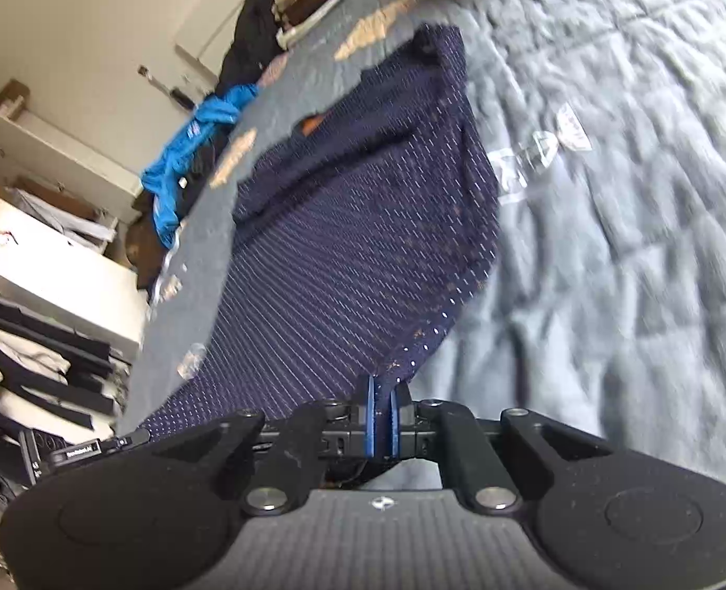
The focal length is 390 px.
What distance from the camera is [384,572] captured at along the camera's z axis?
0.138 feet

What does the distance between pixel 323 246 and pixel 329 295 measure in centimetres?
7.5

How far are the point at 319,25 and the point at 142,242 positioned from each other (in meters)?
1.094

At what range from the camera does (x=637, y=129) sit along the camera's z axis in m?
0.195

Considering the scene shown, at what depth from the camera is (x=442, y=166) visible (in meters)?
0.318

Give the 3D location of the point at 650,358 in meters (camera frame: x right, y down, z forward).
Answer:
(0.138, 0.031, 0.149)

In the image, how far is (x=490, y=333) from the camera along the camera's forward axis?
0.225 meters

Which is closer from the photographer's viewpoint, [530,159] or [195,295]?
[530,159]

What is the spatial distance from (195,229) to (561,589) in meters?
1.042

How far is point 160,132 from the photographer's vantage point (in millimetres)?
2087

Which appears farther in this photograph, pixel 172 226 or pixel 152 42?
pixel 152 42

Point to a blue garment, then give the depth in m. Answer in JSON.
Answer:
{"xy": [176, 154], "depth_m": 1.210}

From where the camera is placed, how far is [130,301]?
6.499 ft

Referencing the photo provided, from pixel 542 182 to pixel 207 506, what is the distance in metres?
0.268

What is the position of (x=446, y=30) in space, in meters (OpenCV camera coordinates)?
(0.095, -0.313, 0.376)

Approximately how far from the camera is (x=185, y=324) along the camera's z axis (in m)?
0.688

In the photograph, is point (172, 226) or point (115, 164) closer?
point (172, 226)

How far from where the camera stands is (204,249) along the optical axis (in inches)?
31.17

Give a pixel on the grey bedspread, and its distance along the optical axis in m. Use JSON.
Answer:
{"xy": [621, 253], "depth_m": 0.182}
